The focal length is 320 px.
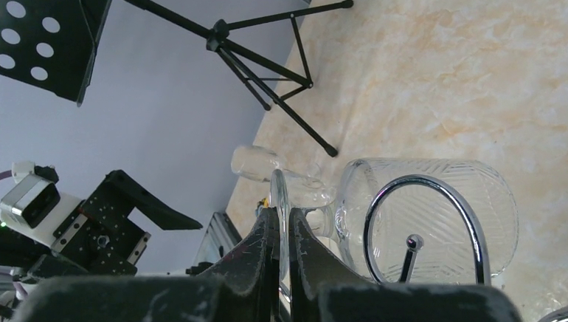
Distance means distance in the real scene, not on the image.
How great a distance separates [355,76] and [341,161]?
0.182 metres

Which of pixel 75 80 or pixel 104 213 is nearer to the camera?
pixel 104 213

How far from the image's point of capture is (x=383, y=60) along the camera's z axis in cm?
60.9

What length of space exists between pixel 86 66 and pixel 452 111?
0.590 metres

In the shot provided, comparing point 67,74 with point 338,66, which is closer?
point 67,74

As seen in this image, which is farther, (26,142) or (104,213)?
(26,142)

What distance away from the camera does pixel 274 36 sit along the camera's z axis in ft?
3.036

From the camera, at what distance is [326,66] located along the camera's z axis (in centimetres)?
75.7

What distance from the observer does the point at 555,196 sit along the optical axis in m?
0.343

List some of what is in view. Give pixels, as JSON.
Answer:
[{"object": "ribbed bowl", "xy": [463, 193]}]

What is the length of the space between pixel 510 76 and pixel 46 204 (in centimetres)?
57.8

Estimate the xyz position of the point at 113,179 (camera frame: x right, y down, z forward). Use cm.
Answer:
(-20.2, 2.2, 38.1)

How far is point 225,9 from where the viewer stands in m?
0.843

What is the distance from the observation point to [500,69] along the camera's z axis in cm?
42.6

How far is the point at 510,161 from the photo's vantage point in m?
0.388

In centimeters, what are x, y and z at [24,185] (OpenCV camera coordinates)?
(-25.5, 2.4, 31.7)

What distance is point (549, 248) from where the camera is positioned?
1.101 ft

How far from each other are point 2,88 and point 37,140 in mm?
128
